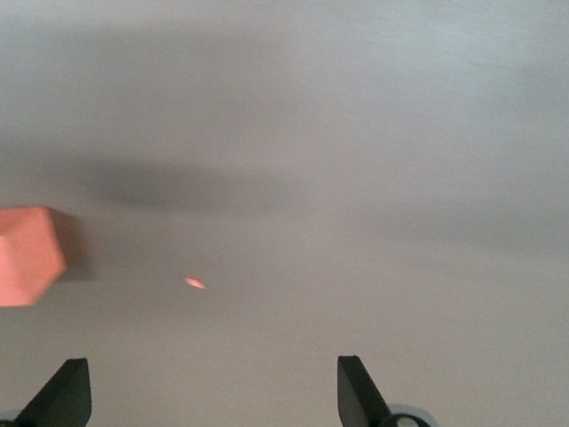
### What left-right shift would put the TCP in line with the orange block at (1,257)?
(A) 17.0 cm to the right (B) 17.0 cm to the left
(B) 17.0 cm to the left

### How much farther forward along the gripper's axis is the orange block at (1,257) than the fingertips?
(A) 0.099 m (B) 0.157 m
(B) 0.157 m

